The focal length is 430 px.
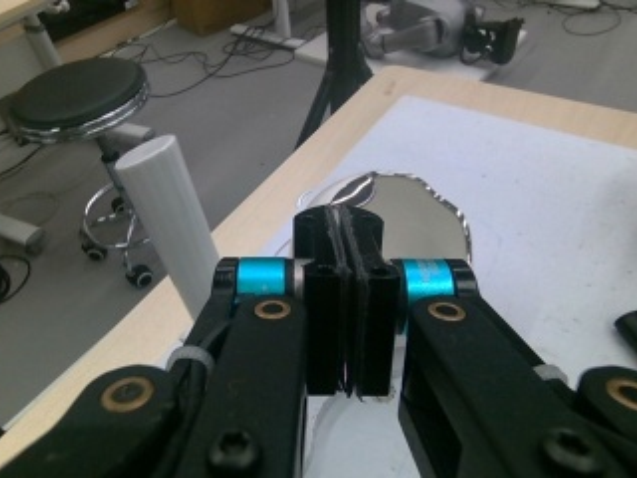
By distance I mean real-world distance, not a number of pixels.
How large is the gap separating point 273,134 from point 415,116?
1129 millimetres

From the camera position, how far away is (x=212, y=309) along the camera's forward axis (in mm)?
86

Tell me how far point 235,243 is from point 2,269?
1.199 meters

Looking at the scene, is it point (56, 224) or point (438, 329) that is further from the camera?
point (56, 224)

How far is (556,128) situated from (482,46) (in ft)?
4.748

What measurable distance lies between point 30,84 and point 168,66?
1.217 m

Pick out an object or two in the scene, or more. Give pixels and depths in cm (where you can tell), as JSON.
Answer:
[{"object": "post", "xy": [166, 224]}, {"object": "bowl", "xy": [417, 206], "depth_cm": 34.5}]

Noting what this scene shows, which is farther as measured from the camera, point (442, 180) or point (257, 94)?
point (257, 94)

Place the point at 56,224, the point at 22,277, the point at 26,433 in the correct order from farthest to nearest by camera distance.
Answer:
the point at 56,224 > the point at 22,277 > the point at 26,433

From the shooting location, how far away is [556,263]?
0.406m

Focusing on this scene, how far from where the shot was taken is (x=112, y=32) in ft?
7.360

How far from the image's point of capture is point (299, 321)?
0.241 ft

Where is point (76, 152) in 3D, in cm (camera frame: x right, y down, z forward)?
(-97.2, -34.8, 168.1)

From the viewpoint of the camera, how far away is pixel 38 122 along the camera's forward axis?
878 millimetres

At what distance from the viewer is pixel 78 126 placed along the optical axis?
0.883 meters

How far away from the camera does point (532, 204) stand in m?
0.460

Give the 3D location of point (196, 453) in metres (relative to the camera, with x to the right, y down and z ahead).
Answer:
(-0.014, 0.024, 0.047)

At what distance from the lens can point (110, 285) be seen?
47.95 inches
